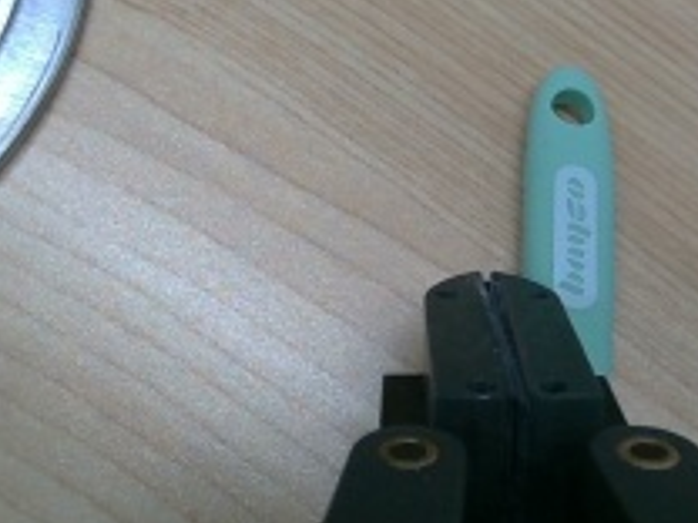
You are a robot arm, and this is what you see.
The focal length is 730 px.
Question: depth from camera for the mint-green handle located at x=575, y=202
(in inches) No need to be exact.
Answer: 5 inches

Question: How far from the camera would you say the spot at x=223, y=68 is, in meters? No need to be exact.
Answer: 0.13 meters

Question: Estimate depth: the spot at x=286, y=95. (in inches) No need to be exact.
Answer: 5 inches

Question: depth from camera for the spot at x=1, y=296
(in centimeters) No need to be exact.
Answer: 11 centimeters

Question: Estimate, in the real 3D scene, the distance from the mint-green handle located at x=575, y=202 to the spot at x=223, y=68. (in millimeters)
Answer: 63 millimeters

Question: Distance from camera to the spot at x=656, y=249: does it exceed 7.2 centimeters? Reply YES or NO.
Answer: YES

